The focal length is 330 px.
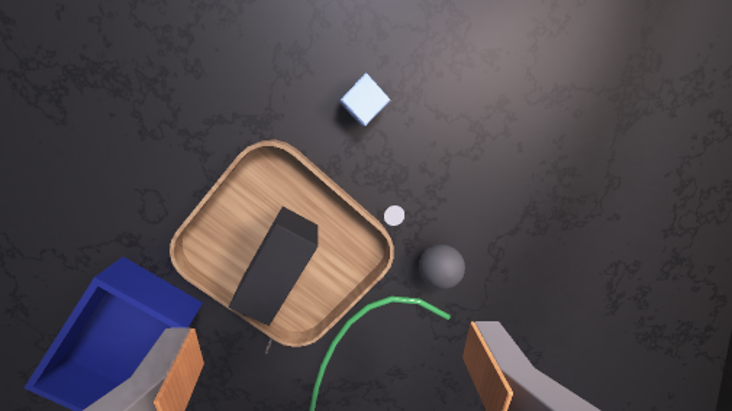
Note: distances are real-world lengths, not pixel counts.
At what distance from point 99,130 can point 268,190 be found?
5.58 inches

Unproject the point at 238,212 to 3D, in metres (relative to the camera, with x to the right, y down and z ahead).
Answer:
(-0.113, 0.006, 0.279)

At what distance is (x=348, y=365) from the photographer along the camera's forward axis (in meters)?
0.341

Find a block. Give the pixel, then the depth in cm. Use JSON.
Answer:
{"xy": [364, 100], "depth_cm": 24.9}

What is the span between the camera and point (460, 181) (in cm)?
30.5

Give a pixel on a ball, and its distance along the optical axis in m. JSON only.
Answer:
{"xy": [441, 267], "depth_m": 0.283}

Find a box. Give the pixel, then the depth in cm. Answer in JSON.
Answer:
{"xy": [276, 267], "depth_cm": 24.3}

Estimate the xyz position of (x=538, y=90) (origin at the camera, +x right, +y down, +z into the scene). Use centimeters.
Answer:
(14.1, -9.5, 29.4)

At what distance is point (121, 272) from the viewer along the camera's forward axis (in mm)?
260

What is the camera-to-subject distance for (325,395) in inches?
13.68

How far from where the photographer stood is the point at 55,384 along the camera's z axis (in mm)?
267

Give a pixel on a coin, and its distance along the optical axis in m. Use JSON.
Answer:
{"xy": [393, 214], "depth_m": 0.302}

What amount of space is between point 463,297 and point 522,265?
65 millimetres

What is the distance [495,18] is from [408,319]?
27.5 cm

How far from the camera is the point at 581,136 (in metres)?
0.311

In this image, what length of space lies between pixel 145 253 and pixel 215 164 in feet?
0.352

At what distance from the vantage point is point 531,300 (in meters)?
0.350

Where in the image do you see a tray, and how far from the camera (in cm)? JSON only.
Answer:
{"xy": [250, 217], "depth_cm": 28.2}

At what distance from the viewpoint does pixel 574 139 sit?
0.311 meters
